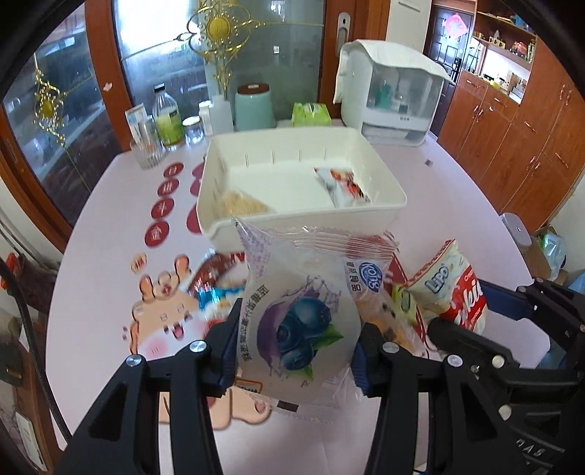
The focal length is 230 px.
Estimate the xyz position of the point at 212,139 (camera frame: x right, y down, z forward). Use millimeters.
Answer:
(-157, -218, 396)

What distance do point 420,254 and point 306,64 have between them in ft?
2.004

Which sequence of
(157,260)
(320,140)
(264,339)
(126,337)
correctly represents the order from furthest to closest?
(320,140)
(157,260)
(126,337)
(264,339)

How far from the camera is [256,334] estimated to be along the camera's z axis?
0.265 feet

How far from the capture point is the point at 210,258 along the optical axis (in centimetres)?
32.4

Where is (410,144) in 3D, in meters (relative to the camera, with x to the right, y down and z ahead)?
(0.368, -0.318, 0.567)

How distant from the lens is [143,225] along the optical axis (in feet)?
1.252

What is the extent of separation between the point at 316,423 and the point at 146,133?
0.740 metres

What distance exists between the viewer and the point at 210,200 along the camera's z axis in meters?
0.347

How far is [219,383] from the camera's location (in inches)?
2.47

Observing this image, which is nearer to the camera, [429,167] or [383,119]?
[383,119]

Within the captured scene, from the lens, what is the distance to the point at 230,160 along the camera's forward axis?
450mm

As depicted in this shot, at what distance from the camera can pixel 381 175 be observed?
0.366 metres

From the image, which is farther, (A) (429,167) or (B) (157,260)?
(A) (429,167)

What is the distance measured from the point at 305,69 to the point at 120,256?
0.693 m

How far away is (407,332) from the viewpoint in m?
0.246

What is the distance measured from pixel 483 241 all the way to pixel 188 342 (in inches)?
24.42

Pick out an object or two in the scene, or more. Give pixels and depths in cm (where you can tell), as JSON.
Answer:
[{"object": "pale crumbly packet", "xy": [238, 204], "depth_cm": 36.8}, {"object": "blueberry pastry bag", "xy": [300, 329], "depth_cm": 8.1}, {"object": "pink bench", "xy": [91, 226]}, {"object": "red-and-white packet", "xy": [342, 184], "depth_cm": 37.3}]
